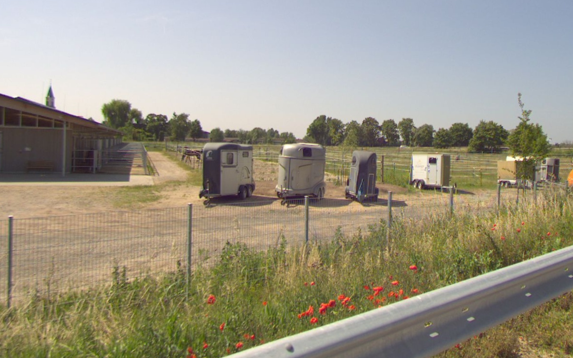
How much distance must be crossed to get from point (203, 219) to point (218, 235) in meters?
3.18

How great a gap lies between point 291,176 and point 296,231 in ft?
22.9

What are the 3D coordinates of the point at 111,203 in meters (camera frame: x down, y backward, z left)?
(1.00, -22.38, 7.81)

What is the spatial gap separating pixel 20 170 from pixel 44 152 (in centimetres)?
185

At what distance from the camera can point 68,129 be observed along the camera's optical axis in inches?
1364

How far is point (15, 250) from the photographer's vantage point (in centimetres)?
1290

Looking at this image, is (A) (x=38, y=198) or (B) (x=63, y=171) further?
(B) (x=63, y=171)

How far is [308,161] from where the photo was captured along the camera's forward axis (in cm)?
2336

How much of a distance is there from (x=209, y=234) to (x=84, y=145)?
87.3ft

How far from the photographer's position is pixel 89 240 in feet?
46.7

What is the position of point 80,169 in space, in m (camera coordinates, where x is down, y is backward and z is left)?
(-0.76, -38.28, 15.68)

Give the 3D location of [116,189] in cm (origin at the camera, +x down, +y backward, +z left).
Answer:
(51, -2777, 945)

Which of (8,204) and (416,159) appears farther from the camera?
(416,159)

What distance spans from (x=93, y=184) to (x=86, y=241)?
52.5ft

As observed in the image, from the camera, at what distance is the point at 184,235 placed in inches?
597

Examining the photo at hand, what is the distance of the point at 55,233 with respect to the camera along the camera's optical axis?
50.0 feet

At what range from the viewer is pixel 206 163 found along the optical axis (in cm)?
2243

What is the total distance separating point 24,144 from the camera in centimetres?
3401

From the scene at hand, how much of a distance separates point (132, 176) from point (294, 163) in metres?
16.4

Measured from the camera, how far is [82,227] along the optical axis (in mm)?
16447

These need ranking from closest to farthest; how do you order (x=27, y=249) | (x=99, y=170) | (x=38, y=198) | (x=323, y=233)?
(x=27, y=249) < (x=323, y=233) < (x=38, y=198) < (x=99, y=170)

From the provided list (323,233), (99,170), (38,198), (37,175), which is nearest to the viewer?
(323,233)

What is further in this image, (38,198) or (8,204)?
(38,198)
